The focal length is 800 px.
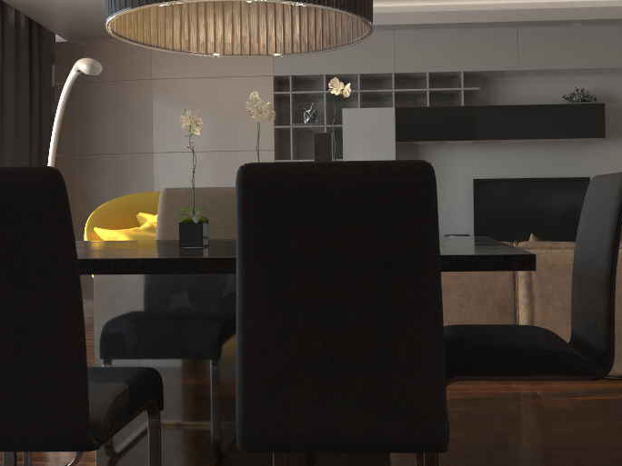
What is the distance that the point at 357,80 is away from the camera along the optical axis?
25.4 feet

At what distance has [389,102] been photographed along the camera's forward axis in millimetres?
7725

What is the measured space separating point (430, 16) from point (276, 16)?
515cm

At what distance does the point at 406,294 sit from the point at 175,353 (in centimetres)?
114

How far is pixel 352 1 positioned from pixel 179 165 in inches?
219

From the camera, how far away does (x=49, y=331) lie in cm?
158

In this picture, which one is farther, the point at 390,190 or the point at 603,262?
the point at 603,262

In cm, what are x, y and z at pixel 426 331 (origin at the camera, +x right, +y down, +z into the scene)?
(22, 19, 151)

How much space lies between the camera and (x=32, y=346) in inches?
62.5

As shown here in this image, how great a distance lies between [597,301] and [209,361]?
1.14m

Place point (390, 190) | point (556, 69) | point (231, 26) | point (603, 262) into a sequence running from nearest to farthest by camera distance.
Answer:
point (390, 190) → point (603, 262) → point (231, 26) → point (556, 69)

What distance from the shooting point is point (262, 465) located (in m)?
2.43

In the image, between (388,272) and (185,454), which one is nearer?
(388,272)

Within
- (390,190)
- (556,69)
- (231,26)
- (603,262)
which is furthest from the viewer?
(556,69)

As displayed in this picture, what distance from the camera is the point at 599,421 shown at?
317 centimetres

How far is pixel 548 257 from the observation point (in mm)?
3923

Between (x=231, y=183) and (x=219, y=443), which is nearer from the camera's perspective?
(x=219, y=443)

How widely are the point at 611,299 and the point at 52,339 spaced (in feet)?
4.69

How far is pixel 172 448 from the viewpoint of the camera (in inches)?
96.6

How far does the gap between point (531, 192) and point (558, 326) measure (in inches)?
150

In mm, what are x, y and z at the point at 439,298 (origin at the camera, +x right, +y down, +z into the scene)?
(244, 124, 1511)

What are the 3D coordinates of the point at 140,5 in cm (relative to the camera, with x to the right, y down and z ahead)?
(-45, -60, 211)

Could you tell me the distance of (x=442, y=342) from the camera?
5.00 feet
